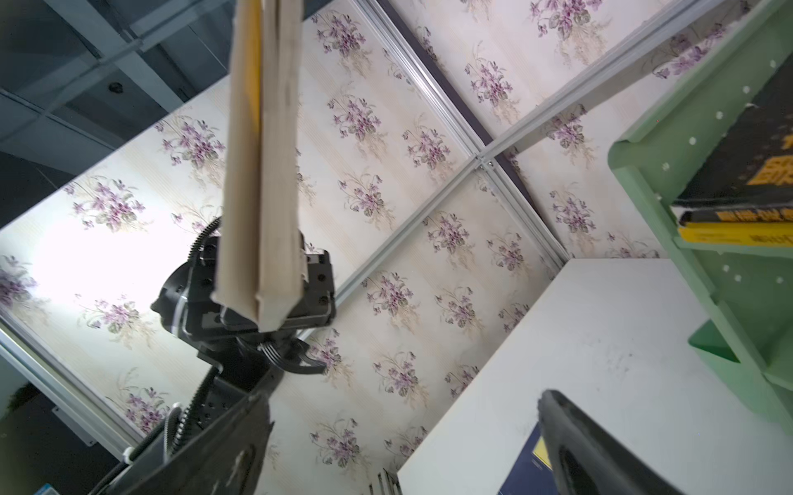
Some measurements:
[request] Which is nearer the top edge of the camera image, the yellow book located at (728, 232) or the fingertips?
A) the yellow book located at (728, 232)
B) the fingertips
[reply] A
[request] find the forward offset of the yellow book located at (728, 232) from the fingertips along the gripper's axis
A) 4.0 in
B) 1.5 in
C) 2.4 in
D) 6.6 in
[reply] A
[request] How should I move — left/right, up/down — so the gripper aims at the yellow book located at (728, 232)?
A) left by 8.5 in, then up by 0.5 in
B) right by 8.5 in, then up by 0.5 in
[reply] B
